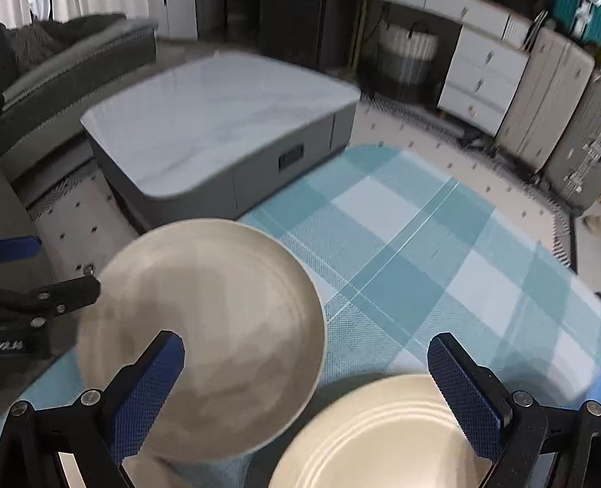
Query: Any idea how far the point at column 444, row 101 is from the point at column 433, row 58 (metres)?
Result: I get 0.267 metres.
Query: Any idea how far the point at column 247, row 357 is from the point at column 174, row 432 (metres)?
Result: I get 0.083 metres.
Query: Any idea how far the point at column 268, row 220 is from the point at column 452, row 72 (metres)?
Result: I get 1.398 metres.
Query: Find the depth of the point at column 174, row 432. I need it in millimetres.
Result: Somewhere near 169 millimetres.
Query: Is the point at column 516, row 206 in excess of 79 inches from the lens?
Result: no
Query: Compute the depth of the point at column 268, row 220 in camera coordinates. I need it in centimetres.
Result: It's about 29.8 centimetres away.
